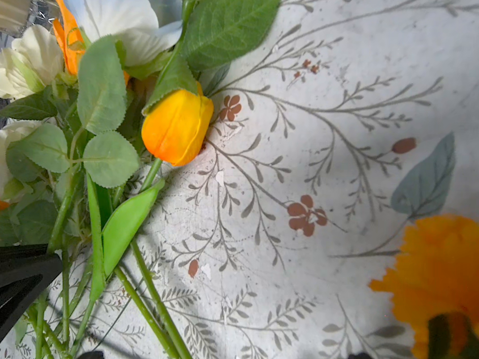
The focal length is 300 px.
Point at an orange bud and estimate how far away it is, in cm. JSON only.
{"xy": [175, 124], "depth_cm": 16.9}
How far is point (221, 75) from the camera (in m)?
0.188
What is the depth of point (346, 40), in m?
0.141
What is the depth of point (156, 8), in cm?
17.3
